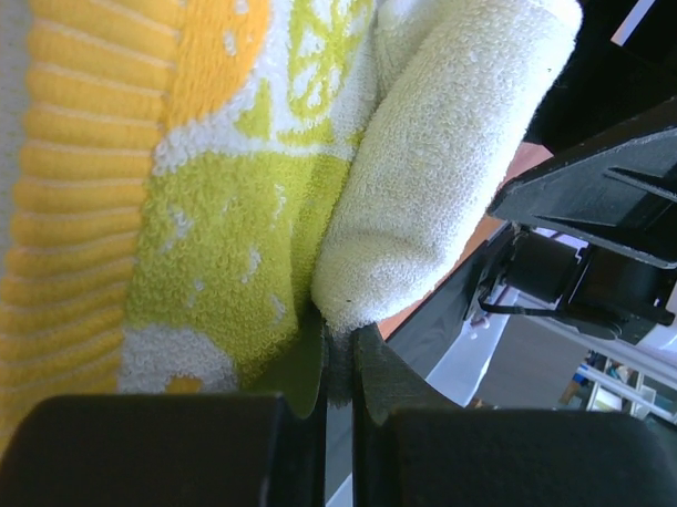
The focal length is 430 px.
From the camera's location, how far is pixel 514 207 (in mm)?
134

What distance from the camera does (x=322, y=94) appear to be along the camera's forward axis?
4.21 inches

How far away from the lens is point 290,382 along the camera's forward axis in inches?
3.25

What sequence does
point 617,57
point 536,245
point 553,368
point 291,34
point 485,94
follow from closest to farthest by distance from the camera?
point 291,34
point 485,94
point 617,57
point 536,245
point 553,368

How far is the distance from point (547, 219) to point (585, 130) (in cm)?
7.9

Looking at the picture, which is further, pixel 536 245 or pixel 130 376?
pixel 536 245

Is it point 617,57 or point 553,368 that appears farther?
point 553,368

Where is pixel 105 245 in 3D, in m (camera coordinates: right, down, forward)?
(-0.037, -0.001, 0.069)

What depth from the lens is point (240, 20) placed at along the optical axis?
2.84 inches

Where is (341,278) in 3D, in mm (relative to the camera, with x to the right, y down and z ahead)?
(1, 7, 120)

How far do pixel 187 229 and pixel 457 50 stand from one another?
77 millimetres

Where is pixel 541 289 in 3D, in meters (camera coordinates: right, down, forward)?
(0.201, 0.036, 0.423)

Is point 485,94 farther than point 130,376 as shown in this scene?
Yes

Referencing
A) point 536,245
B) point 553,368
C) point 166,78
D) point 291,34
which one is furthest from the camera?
point 553,368

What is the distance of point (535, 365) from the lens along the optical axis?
244.4cm

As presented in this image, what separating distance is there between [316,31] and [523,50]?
50 millimetres

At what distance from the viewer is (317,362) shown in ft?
0.307

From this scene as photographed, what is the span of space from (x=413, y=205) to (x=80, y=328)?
0.267 ft

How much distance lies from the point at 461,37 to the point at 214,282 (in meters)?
0.082

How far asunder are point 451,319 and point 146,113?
0.359 metres

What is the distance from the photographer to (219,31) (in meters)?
0.070

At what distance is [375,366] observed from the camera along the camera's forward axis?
0.301ft

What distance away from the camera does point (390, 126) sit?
4.64 inches
